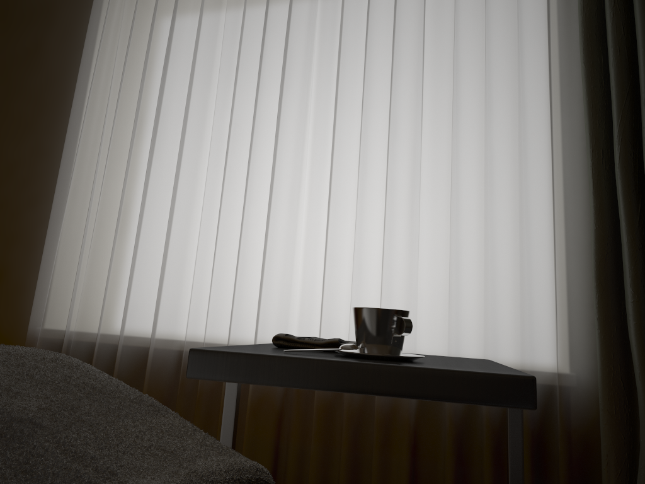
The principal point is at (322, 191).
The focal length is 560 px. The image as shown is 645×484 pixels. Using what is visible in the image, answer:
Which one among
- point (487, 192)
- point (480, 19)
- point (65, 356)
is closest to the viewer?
point (65, 356)

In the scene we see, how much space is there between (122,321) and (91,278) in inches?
9.7

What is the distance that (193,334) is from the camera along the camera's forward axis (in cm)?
207

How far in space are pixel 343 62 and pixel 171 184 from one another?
0.86 m

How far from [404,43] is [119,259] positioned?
1.41 metres

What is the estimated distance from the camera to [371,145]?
203 cm

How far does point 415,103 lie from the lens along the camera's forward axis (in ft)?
6.57

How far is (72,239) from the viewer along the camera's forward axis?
2.36 m

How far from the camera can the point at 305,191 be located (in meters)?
2.10

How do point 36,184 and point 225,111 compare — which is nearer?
point 225,111

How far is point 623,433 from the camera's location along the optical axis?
149 cm

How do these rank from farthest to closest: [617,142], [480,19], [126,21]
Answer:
[126,21] → [480,19] → [617,142]

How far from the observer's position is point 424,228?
6.29 feet

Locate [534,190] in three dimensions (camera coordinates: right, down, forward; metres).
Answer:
(0.69, 0.00, 1.82)

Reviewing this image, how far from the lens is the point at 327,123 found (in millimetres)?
2117

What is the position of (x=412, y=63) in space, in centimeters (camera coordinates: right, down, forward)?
(33, -48, 206)

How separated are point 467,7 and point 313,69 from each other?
620 mm

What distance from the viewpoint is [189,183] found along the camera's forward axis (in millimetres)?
2219

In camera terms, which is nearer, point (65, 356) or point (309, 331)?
point (65, 356)

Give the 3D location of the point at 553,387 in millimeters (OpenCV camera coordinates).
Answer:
(697, 590, 1676)

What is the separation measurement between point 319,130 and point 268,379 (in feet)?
4.58

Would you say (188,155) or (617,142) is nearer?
(617,142)

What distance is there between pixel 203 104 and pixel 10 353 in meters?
1.75
